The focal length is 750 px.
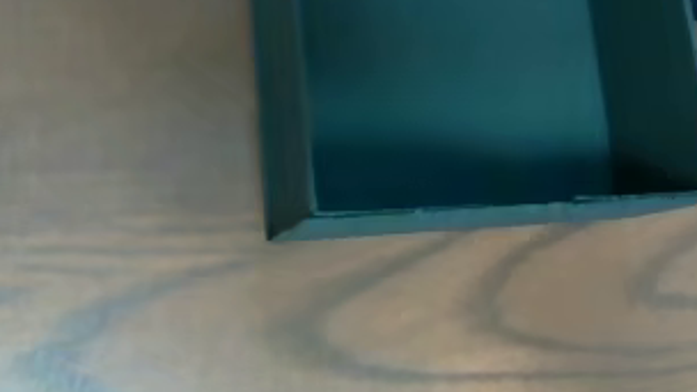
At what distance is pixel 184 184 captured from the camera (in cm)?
35.3

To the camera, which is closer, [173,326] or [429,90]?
[173,326]

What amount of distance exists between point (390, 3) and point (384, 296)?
155 mm

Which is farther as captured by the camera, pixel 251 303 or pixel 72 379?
pixel 251 303

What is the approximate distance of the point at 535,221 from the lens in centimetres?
35.7

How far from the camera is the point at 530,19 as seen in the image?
41.7 cm

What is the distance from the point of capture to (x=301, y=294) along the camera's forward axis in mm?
359

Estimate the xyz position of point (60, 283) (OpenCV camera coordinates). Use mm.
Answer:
(-129, 39, 331)

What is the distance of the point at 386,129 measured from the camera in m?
0.384

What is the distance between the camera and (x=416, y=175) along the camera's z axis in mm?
384

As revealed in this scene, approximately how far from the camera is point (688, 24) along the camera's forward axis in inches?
14.15

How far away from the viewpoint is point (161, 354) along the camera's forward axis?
33.8 cm

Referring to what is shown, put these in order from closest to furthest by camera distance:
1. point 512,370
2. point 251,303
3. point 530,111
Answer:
point 251,303
point 512,370
point 530,111

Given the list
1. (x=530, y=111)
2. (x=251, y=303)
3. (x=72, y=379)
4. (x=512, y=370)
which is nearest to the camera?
(x=72, y=379)

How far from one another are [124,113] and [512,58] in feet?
0.683

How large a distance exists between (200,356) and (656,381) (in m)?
0.242

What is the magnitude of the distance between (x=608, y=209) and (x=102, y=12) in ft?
0.844

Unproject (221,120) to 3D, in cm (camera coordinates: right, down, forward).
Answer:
(-6.2, -3.7, 36.2)

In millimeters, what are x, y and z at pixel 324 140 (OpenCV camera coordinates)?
(-12, -28, 374)

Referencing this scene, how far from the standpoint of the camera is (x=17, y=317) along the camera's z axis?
32.5cm

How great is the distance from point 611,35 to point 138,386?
306 mm

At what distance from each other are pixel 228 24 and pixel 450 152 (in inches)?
5.19

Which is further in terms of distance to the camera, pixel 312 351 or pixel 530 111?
pixel 530 111
